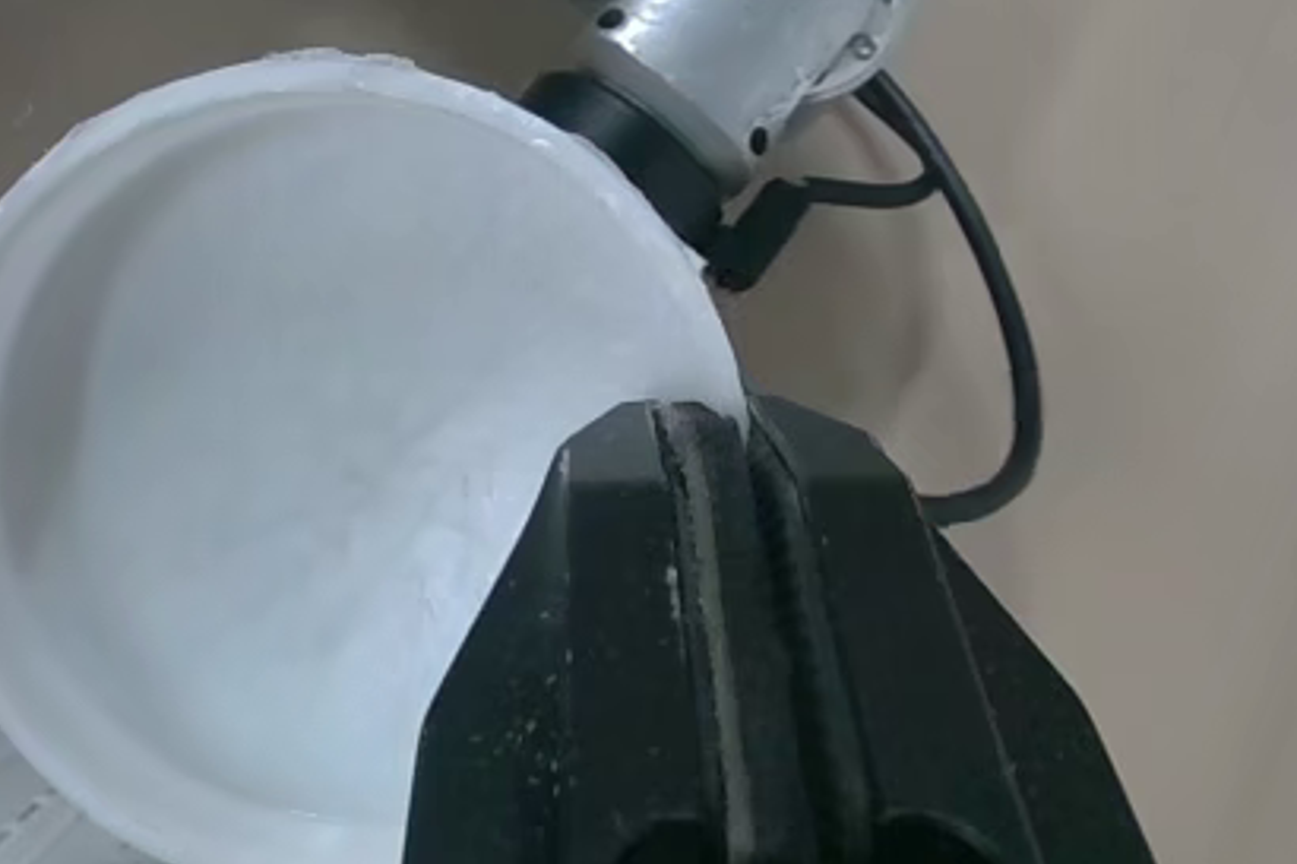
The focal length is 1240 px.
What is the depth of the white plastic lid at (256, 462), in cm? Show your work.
Real size ≈ 6.9 cm
Opposite edges: (38, 772), (510, 105)
Size in the image = √((510 - 38)² + (772 - 105)²) = 817 px
Distance = focal length × real size / size in the image = 1240 × 6.9 / 817 = 10.5 cm
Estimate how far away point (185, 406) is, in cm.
11.3
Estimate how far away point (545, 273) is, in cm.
10.8
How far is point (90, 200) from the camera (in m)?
0.105
